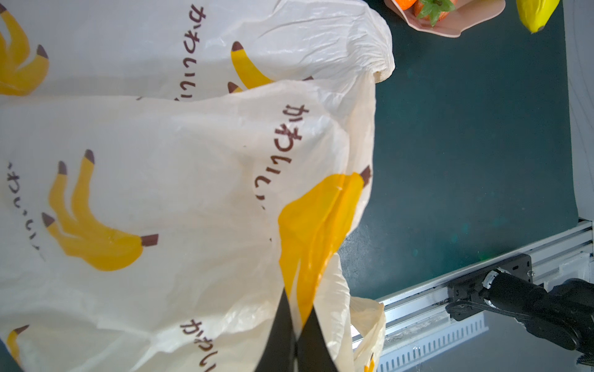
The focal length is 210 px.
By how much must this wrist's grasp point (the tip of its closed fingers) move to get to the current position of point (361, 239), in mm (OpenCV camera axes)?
(108, 35, 243)

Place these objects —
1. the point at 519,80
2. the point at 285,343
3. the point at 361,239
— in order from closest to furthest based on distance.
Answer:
1. the point at 285,343
2. the point at 361,239
3. the point at 519,80

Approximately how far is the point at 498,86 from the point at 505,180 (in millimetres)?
167

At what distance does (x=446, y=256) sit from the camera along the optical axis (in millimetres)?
379

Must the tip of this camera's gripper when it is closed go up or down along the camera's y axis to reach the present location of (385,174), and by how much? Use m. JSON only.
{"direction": "up", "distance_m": 0.063}

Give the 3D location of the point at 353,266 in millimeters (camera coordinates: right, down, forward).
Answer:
(94, 127, 336)

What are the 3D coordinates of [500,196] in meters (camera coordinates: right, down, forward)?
(0.398, 0.026, 0.402)

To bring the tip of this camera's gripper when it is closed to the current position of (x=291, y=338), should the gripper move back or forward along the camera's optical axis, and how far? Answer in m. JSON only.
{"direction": "back", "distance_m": 0.022}

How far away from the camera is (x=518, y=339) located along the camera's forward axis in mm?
430

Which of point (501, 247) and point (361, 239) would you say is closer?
point (361, 239)

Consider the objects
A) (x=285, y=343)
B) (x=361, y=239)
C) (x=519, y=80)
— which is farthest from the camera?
(x=519, y=80)

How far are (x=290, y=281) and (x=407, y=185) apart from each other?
33.7 cm

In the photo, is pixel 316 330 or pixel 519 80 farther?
pixel 519 80

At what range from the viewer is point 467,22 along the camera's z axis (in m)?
0.312

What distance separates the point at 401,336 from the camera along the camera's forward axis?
36.3cm

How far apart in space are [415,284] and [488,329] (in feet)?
0.672

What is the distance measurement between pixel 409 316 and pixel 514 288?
181 mm

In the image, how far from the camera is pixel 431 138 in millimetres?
358

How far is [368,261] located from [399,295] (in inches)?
3.43

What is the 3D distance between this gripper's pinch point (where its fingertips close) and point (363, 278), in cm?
28.9

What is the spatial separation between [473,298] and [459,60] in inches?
15.85

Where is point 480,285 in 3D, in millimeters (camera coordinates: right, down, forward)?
(347, 181, 387)

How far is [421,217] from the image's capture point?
1.187ft

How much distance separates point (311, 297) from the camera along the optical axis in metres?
0.078

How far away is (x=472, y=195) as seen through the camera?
386 mm

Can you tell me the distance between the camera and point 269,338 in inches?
2.67
